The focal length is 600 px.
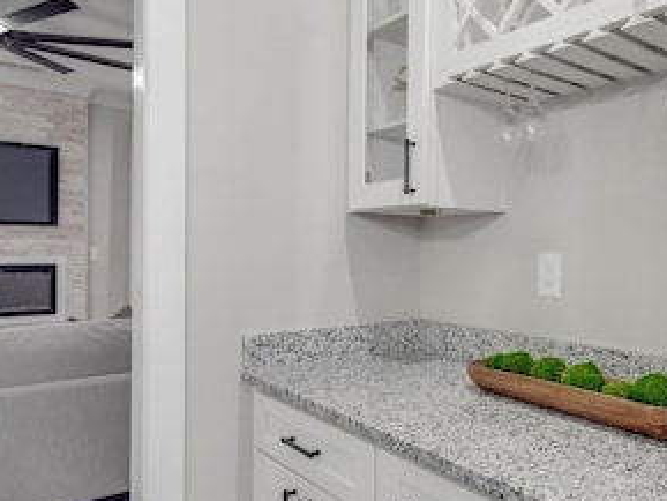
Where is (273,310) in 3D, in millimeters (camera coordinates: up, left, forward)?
(-172, 148, 1784)

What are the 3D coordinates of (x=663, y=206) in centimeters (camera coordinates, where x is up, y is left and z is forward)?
(10, -77, 125)

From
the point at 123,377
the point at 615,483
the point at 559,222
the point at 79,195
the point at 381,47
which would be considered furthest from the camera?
the point at 79,195

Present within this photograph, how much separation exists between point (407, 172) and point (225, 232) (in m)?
0.52

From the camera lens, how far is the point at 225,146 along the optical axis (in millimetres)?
1704

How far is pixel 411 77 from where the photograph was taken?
158 centimetres

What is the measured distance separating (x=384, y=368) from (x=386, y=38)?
979mm

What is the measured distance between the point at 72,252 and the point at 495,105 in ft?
16.6

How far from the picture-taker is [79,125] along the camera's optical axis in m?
5.94

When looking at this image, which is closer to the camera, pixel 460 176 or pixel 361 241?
pixel 460 176

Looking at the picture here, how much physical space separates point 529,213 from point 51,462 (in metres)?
2.09

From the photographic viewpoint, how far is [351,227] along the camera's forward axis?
6.27 ft

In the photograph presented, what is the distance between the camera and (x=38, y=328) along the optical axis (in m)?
2.70

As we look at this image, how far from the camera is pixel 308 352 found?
70.9 inches

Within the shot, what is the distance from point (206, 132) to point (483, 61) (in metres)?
0.75

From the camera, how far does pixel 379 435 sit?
1.13 m

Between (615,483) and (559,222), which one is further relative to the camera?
(559,222)

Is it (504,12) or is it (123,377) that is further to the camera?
(123,377)

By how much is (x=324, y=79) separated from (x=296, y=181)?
0.32 meters

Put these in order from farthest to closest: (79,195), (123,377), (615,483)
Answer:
(79,195) > (123,377) > (615,483)

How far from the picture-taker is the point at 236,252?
1.73 metres

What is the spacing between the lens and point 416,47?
156 cm

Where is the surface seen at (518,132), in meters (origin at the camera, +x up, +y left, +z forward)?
(0.29, -0.46, 1.39)
